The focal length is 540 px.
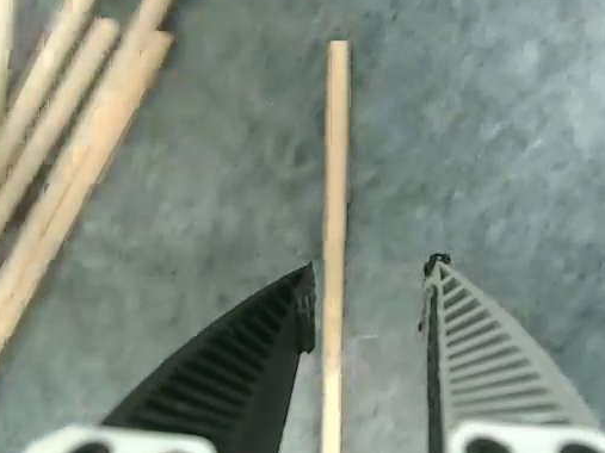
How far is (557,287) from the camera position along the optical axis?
155 mm

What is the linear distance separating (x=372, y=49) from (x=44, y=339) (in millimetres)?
139

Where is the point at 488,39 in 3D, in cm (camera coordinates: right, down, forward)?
(4.9, -4.9, 13.7)

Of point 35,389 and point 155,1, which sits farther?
point 35,389

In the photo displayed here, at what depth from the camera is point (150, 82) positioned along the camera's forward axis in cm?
15.4

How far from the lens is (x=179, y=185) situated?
0.162m

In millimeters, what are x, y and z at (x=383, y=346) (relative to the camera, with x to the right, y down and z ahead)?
(25, 37, 167)

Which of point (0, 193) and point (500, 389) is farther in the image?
point (0, 193)

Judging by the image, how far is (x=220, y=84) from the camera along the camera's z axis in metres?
0.151

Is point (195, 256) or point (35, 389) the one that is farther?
point (35, 389)

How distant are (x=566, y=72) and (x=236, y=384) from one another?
11.3 cm

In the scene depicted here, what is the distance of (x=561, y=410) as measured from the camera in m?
0.081

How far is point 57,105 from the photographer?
155mm

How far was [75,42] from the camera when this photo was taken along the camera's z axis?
151 millimetres

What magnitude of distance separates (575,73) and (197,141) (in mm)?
105

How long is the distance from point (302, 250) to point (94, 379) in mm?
84

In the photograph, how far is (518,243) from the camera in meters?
0.152
